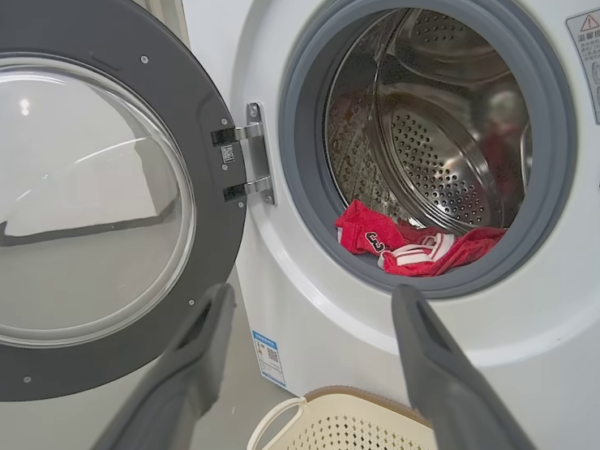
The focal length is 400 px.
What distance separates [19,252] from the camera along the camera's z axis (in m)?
0.400

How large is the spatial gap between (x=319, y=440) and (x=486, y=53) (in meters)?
0.657

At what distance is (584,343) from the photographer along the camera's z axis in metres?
0.335

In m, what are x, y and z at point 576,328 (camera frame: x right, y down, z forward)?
(0.243, 0.091, 0.340)

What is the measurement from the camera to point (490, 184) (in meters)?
0.717

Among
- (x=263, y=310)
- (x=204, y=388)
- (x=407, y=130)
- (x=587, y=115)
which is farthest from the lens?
(x=407, y=130)

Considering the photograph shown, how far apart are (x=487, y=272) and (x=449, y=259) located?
74 mm

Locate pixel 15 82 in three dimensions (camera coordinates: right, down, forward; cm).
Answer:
(-26.1, -13.1, 36.9)

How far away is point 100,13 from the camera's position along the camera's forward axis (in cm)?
41.0

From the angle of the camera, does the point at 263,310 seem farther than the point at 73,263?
Yes

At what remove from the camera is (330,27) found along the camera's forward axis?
1.396 ft

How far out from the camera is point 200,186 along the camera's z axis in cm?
50.5

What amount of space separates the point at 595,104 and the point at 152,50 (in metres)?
0.418

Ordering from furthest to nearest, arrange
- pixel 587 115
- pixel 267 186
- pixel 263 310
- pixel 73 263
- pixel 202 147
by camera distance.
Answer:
pixel 263 310
pixel 267 186
pixel 202 147
pixel 73 263
pixel 587 115

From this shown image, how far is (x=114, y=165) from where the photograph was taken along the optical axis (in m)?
0.436

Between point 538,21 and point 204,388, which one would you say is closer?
point 204,388

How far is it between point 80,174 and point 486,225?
2.196ft

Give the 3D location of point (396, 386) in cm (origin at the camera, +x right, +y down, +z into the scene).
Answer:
(12.7, 21.6, 51.4)

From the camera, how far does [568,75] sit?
30.5 centimetres

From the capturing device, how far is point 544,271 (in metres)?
0.360

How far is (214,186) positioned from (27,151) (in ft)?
0.667

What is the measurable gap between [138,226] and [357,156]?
464 mm

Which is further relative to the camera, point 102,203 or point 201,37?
point 201,37
